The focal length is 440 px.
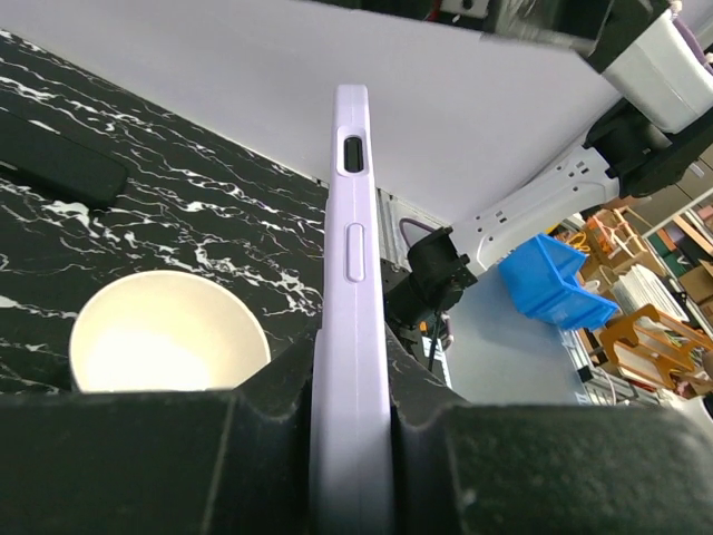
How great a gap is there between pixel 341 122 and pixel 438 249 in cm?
43.9

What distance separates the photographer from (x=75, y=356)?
30.2 cm

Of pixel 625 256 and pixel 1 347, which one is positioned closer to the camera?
pixel 1 347

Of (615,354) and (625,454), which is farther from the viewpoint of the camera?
(615,354)

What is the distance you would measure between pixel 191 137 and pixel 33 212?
0.865ft

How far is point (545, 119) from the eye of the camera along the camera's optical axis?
786 mm

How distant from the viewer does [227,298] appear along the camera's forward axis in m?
0.406

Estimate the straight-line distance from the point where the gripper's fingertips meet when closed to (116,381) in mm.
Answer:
290

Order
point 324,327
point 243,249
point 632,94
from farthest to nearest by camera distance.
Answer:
point 243,249 > point 632,94 > point 324,327

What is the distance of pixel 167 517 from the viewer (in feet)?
0.095

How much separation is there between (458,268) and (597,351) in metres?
2.321

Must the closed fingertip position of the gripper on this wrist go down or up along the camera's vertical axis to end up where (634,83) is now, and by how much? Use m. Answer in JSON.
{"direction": "up", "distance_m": 0.178}

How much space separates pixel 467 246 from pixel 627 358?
7.455 ft

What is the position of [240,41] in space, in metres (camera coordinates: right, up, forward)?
(-0.179, 0.348, 0.652)

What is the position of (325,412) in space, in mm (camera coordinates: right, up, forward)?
(-5, -23, 71)

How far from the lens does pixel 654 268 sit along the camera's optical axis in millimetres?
3237

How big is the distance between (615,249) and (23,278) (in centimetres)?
367.6

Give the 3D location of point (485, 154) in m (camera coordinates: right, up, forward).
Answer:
(0.244, 0.225, 0.833)

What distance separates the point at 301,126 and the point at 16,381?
0.566 meters

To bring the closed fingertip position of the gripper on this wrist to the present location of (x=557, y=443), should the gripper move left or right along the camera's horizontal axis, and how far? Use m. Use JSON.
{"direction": "right", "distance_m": 0.017}

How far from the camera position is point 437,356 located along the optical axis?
646 millimetres

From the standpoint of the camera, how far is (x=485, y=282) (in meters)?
0.884

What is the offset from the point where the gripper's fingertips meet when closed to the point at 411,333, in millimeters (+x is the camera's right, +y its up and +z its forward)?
(79, -70, 477)

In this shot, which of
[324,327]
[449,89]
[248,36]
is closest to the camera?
[324,327]

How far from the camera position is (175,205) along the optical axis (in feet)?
1.769

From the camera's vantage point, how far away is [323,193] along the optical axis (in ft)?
2.457

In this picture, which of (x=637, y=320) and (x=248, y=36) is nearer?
(x=248, y=36)
